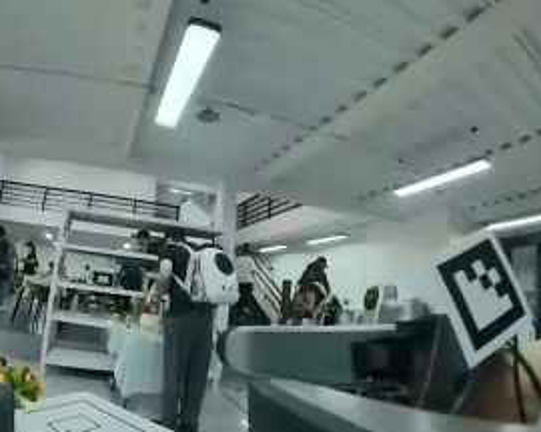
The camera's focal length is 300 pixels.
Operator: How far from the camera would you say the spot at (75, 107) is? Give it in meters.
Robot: That's 2.585 meters.
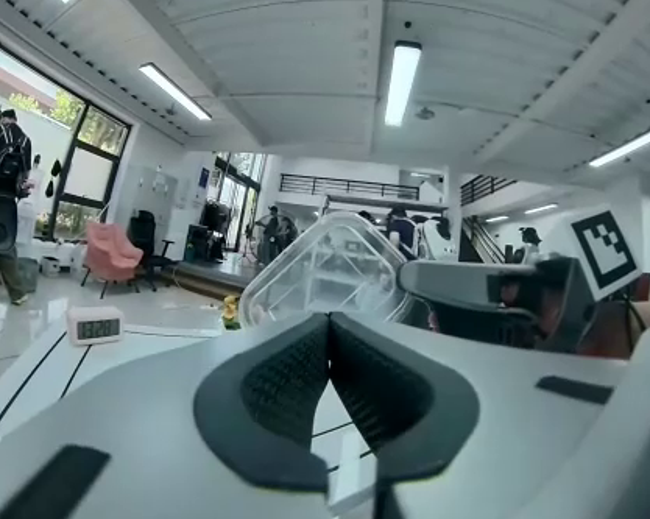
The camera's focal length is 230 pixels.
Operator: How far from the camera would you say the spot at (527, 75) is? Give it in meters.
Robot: That's 1.370 meters.
